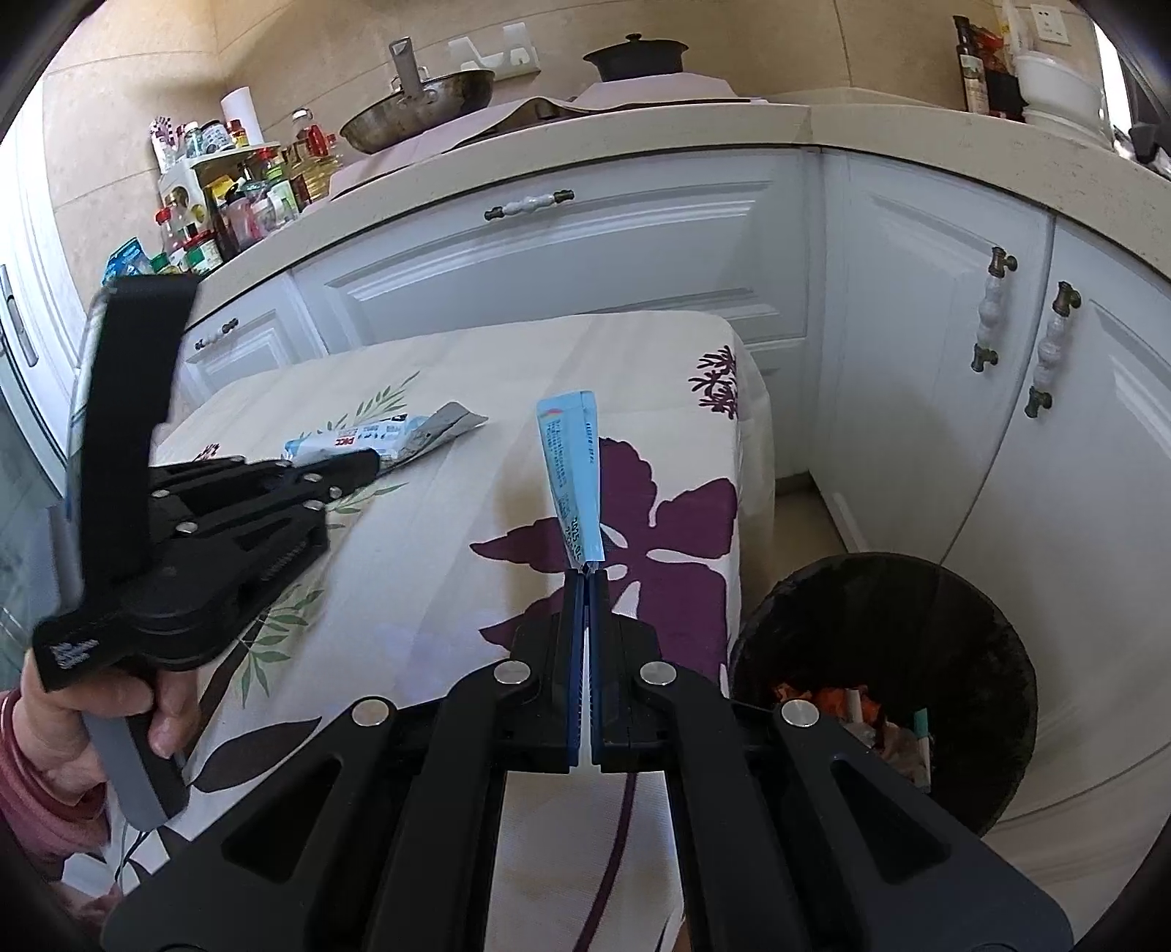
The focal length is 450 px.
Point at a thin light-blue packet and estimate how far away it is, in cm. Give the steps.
Position in the image: (567, 418)
Edge pixels: (550, 482), (599, 479)
Size in pixels = √((599 - 550)² + (482 - 479)²) = 49 px
True size ≈ 1.6 cm
Depth = focal length · true size / size in pixels = 450 · 1.6 / 49 = 14.7 cm
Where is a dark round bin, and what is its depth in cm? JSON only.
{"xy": [900, 626], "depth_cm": 32.3}
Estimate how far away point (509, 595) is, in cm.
16.7
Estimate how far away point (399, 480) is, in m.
0.238
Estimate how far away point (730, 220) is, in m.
0.534
